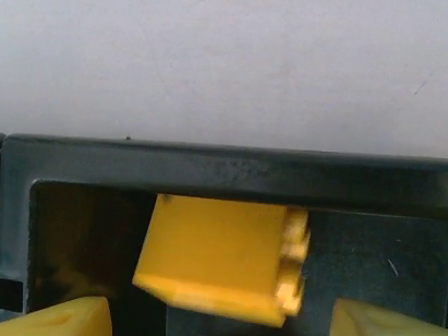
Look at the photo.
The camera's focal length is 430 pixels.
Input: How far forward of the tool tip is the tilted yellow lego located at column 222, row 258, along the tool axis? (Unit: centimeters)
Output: 1.7 centimeters.
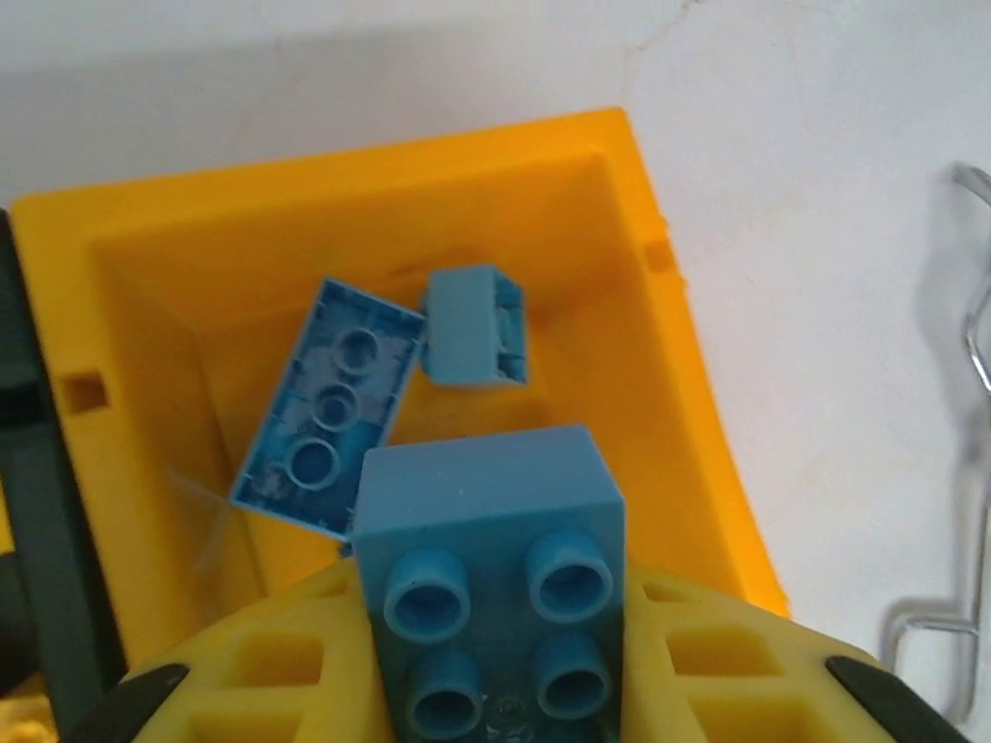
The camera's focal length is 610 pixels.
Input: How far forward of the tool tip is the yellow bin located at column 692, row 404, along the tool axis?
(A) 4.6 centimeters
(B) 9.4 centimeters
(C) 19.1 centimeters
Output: A
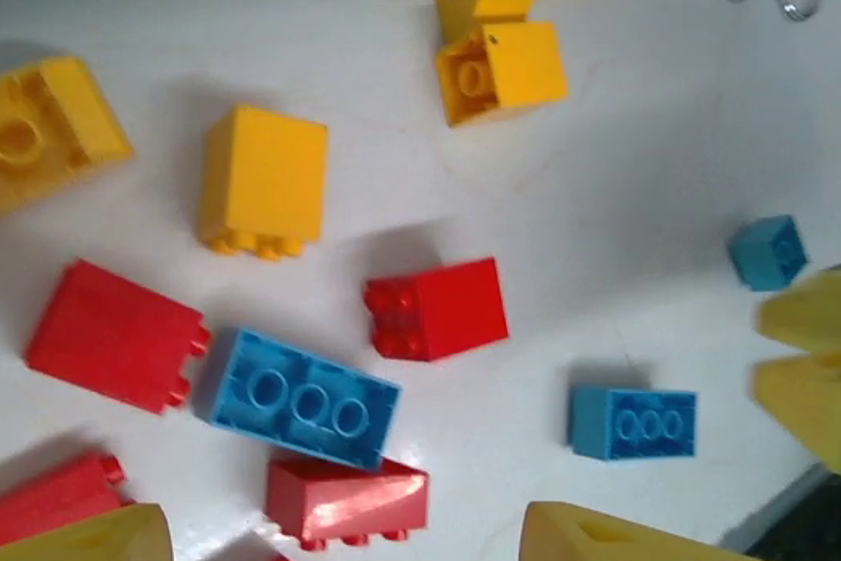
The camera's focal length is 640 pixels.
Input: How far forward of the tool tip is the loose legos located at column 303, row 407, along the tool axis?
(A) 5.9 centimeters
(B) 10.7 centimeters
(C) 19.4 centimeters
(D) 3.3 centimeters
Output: B
